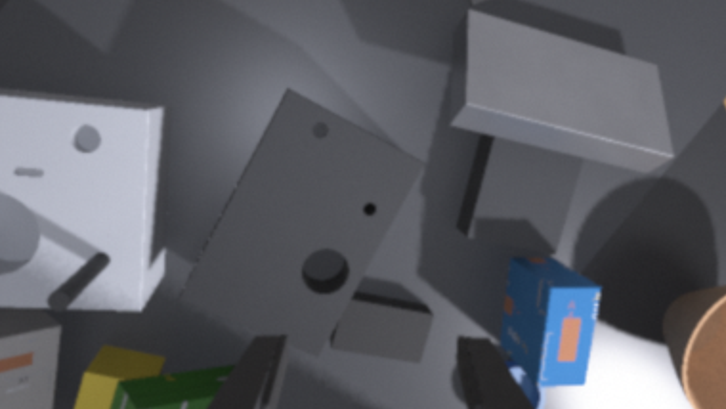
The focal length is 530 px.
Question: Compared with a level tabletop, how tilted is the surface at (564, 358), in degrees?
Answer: 0

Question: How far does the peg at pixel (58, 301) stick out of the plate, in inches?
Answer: 2.1

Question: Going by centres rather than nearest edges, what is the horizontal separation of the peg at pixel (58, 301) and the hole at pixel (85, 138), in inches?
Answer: 2.4

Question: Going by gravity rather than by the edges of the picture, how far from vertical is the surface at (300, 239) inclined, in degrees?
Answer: 90

